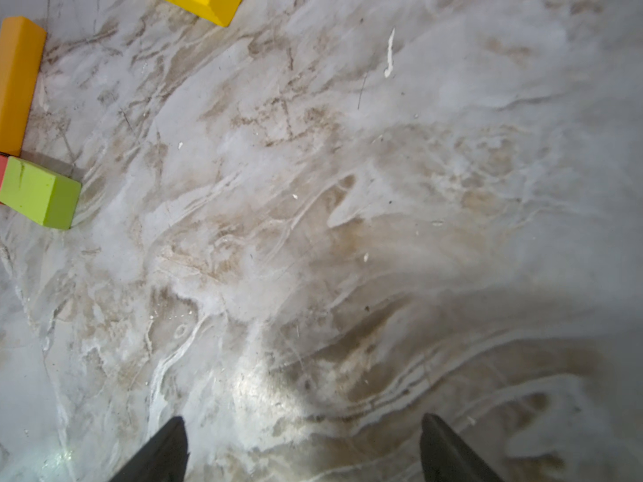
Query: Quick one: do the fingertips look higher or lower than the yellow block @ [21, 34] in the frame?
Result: lower
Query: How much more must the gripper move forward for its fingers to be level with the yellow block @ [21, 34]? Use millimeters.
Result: around 190 mm
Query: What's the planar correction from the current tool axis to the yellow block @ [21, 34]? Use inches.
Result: 8.0 in left / 5.1 in up
